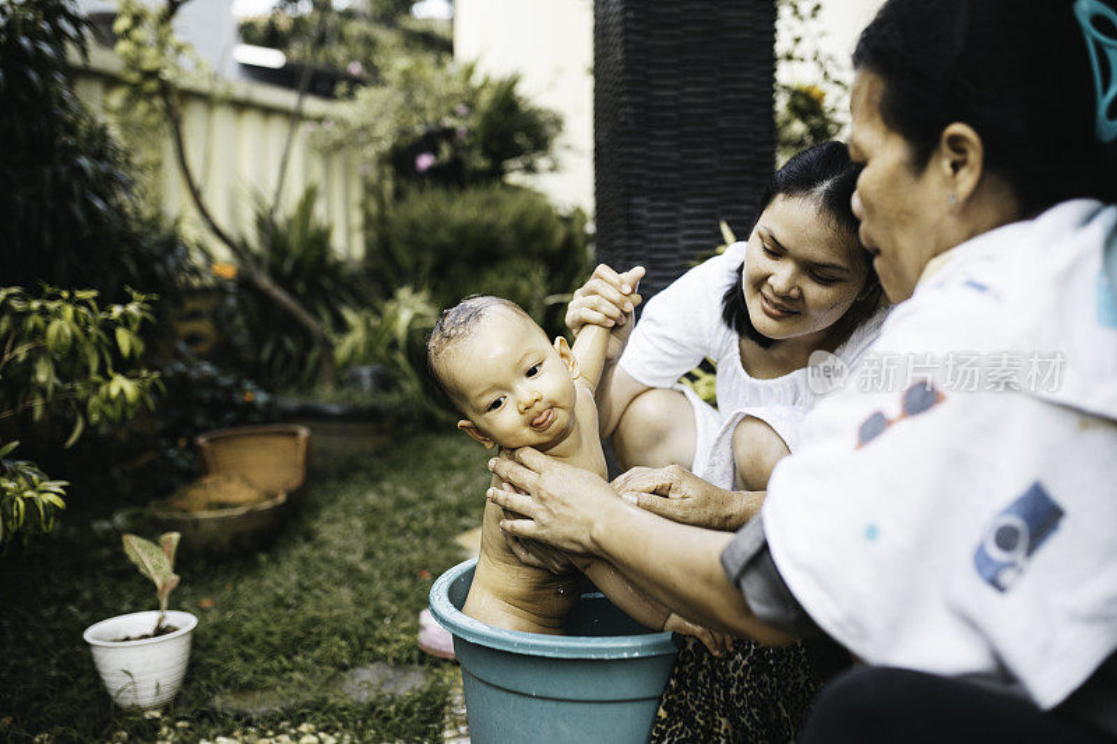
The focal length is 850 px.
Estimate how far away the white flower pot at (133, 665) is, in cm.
245.7
